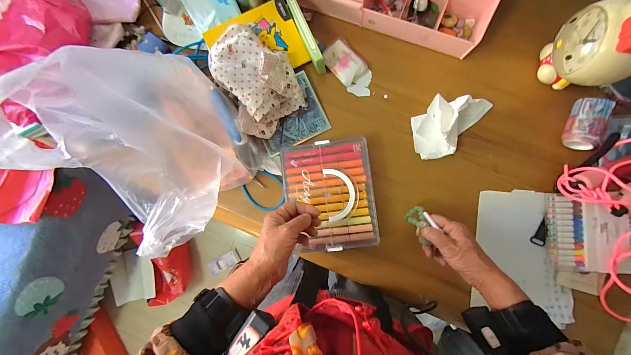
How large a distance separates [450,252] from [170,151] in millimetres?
484

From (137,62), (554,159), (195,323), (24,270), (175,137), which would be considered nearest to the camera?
(195,323)

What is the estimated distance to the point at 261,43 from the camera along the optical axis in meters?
0.50

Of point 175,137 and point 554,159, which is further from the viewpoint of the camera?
point 554,159

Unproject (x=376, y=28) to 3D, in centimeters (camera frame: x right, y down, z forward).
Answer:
(12.3, -29.9, 53.4)

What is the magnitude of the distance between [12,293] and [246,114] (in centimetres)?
109.2

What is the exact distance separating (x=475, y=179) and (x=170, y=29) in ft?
2.27

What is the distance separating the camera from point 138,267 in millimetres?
1354

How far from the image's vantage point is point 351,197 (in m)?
0.48

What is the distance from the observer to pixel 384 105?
0.54 m

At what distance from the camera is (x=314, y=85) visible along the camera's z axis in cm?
55.2

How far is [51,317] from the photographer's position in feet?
3.29

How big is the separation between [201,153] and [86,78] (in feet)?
0.73

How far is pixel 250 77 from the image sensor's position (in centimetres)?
47.8

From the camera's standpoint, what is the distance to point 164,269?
118.9cm

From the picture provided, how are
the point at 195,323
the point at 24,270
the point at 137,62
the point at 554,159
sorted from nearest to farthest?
the point at 195,323, the point at 137,62, the point at 554,159, the point at 24,270

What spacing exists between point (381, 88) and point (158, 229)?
18.36 inches

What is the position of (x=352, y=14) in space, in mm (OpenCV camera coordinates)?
(72, -315, 513)

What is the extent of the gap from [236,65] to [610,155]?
2.341 ft

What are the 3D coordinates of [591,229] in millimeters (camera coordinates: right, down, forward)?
(484, 90, 465)

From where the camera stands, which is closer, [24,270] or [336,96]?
[336,96]

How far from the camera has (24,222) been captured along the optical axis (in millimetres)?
829
